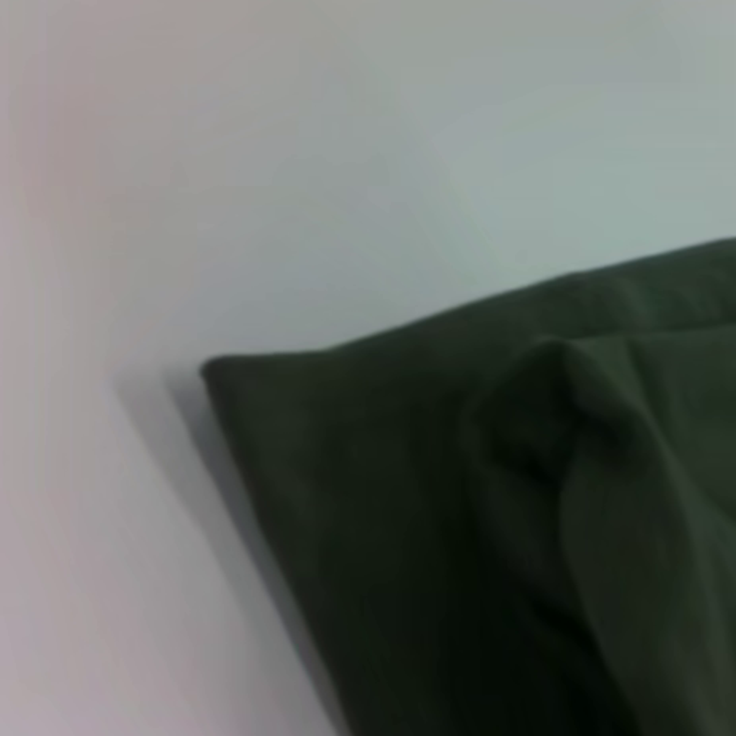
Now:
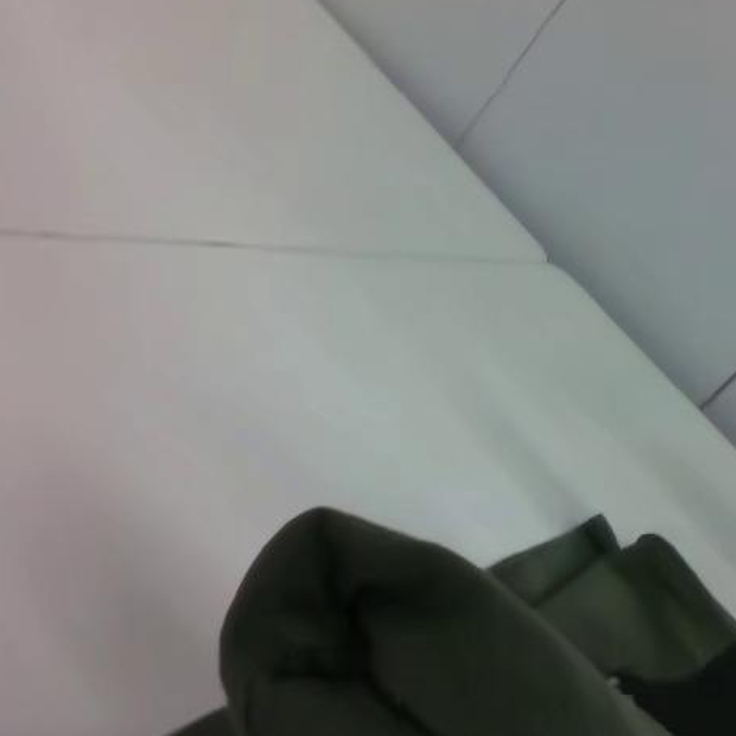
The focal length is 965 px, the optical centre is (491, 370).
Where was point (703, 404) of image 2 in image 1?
out of view
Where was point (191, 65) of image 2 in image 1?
out of view
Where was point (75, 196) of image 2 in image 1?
out of view
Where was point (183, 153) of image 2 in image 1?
out of view
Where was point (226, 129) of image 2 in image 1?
out of view
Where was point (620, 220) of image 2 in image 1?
out of view
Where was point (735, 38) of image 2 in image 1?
out of view
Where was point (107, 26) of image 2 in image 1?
out of view
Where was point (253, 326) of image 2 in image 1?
out of view
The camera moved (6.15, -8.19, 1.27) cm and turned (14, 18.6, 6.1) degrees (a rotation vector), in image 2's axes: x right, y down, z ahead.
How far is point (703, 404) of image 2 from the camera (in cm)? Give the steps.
Match in image 1: out of view, so can't triangulate
Depth ~ 96.9 cm
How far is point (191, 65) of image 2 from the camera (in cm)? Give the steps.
Match in image 1: out of view, so can't triangulate
Depth ~ 74.8 cm
